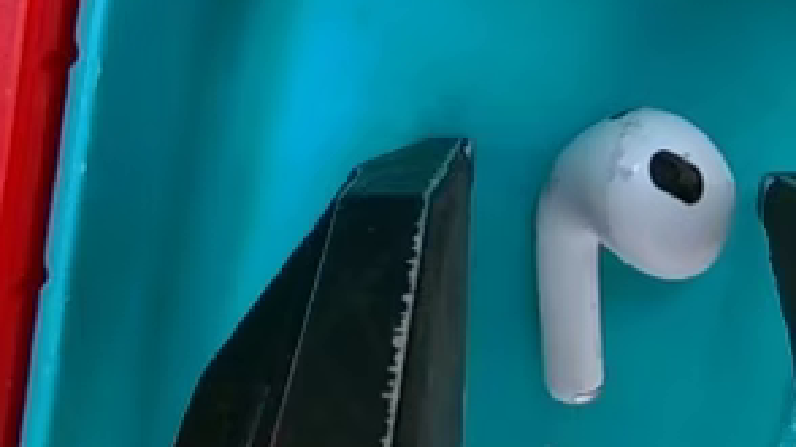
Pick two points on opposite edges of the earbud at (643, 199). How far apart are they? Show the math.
Physical size: about 2.4 cm
Edges: (539, 318), (702, 133)
Size in pixels = sqrt((702 - 539)^2 + (318 - 133)^2) = 247 px
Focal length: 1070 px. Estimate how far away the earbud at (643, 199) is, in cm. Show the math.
Depth = focal length * physical size / size in pixels = 1070 * 2.4 / 247 = 10.4 cm
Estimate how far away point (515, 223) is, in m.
0.110
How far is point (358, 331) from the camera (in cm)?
7.1
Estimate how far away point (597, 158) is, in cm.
10.2
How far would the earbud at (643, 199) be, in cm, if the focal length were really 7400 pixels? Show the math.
Depth = focal length * physical size / size in pixels = 7400 * 2.4 / 247 = 71.9 cm
